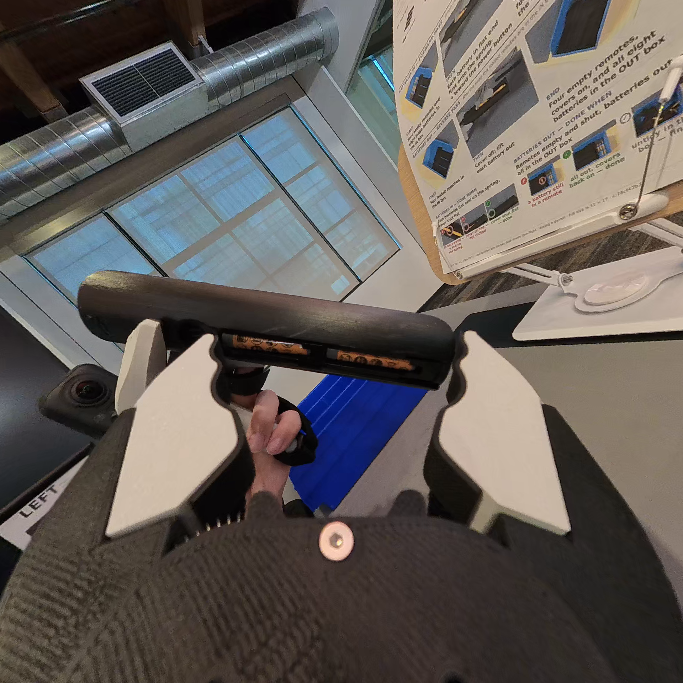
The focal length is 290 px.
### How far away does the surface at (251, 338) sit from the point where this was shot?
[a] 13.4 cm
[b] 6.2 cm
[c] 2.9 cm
a

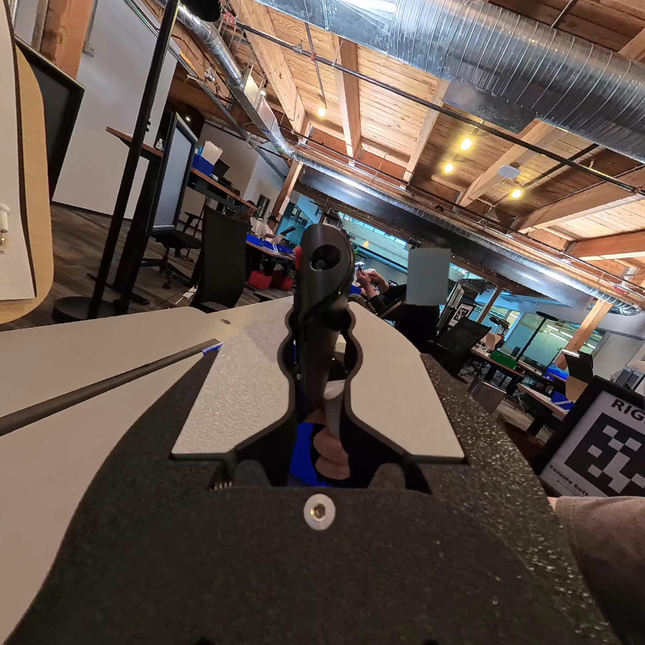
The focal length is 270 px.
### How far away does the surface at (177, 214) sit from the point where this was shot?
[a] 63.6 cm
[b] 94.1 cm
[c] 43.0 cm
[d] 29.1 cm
b

